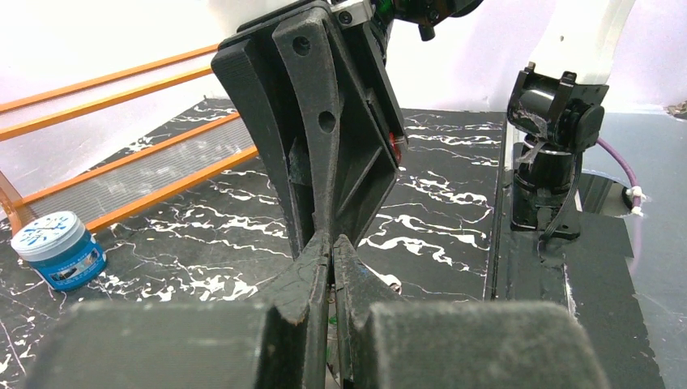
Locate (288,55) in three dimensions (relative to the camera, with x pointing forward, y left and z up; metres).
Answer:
(0.146, 0.020, 0.059)

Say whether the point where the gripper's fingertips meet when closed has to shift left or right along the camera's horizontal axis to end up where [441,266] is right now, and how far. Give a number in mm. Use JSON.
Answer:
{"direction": "right", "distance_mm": 112}

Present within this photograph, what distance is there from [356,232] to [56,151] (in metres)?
0.676

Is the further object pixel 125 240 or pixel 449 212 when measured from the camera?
pixel 125 240

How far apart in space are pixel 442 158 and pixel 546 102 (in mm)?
188

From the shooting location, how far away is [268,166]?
0.573 feet

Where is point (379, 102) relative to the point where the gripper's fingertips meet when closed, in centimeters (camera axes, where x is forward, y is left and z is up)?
(4.0, -2.5, 6.9)

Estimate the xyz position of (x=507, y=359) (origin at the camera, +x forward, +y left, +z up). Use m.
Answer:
(0.030, -0.015, -0.014)

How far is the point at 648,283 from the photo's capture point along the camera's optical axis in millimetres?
325

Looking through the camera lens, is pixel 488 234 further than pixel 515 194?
No

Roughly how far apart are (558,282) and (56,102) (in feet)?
2.533

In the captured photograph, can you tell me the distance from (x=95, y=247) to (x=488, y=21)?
27.27 inches

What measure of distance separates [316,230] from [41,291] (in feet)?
1.415

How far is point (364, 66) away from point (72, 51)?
697 mm

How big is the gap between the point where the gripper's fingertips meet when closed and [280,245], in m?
0.286

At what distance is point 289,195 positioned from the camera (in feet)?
0.560

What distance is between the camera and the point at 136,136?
74.8 centimetres

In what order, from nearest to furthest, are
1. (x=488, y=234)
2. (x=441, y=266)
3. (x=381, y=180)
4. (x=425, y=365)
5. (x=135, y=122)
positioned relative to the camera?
1. (x=425, y=365)
2. (x=381, y=180)
3. (x=441, y=266)
4. (x=488, y=234)
5. (x=135, y=122)

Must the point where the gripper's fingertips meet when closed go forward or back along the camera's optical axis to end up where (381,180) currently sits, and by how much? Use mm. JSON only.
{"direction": "forward", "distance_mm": 46}

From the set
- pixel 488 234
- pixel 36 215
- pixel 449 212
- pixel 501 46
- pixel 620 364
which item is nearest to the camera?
pixel 620 364

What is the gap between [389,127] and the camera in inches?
7.82

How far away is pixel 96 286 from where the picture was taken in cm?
40.4

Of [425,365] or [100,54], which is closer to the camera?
[425,365]

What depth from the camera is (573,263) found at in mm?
353

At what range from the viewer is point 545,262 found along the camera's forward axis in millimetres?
360

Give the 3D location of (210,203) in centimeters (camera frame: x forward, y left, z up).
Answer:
(51.2, 18.6, -0.9)

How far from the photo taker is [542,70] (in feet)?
1.210
